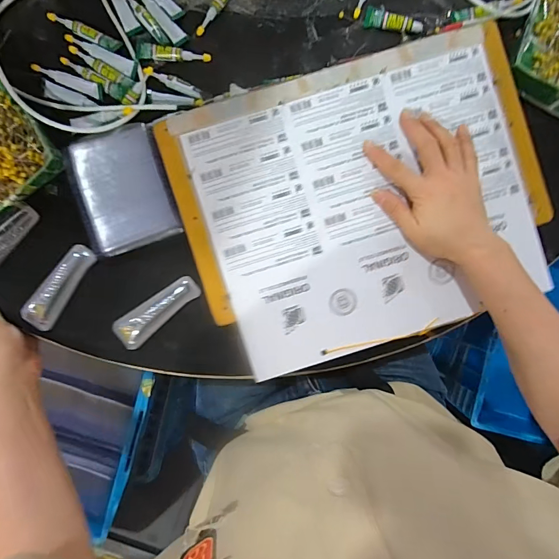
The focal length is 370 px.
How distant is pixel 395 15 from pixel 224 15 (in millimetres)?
198

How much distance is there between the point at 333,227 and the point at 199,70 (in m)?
0.238

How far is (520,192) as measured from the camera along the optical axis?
0.403 meters

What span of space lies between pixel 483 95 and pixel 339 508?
426 mm

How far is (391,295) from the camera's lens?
0.403m

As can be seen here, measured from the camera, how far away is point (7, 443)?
350mm

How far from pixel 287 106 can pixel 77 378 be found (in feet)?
1.753

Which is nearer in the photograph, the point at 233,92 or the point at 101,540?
the point at 233,92

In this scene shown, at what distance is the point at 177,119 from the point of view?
0.398 m

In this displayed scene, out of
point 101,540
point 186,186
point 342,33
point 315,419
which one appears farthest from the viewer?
point 101,540

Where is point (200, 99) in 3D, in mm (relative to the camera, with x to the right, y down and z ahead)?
(-88, -202, 417)

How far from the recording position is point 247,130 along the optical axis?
39.7 cm

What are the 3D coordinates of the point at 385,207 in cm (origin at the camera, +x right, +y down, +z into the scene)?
(11.1, -7.6, 39.1)

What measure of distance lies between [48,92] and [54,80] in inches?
0.59

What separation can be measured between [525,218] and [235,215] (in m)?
0.314

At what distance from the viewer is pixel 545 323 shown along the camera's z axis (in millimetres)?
339

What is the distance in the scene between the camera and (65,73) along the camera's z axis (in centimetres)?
42.0

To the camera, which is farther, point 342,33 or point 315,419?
point 342,33

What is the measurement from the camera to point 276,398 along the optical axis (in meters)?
0.470

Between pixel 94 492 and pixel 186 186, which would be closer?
pixel 186 186

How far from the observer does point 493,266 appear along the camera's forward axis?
0.350 m

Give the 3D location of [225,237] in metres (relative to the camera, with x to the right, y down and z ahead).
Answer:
(-0.057, -0.045, 0.396)

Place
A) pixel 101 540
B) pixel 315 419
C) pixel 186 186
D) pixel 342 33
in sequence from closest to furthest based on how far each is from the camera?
1. pixel 315 419
2. pixel 186 186
3. pixel 342 33
4. pixel 101 540
